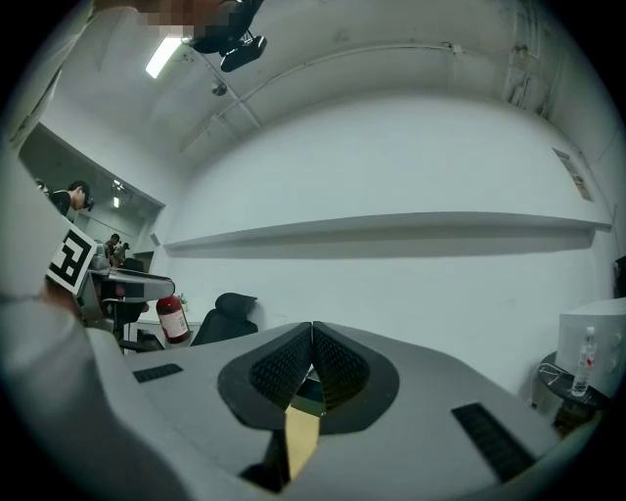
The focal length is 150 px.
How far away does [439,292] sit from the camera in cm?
56.0

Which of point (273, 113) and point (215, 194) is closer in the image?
point (215, 194)

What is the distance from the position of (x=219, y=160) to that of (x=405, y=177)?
2.355 meters

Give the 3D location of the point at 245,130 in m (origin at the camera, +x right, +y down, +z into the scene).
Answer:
(-0.998, -1.731, 1.684)

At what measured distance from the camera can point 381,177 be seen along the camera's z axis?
0.686 m

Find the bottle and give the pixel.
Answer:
(172, 319)

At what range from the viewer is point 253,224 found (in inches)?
35.96

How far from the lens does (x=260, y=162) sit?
1.199 meters

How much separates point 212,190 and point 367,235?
170.7 cm

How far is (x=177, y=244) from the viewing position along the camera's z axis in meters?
1.498

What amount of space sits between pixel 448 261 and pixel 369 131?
0.979 meters

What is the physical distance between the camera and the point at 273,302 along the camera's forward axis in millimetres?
859

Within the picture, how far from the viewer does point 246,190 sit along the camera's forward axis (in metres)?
1.109

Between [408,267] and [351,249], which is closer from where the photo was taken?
[408,267]

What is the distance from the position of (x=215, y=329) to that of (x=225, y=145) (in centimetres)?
265.4

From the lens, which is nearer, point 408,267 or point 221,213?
point 408,267

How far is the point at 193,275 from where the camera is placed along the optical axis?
1.316 metres

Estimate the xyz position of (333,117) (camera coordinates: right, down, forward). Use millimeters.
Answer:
(174, -1200, 1074)
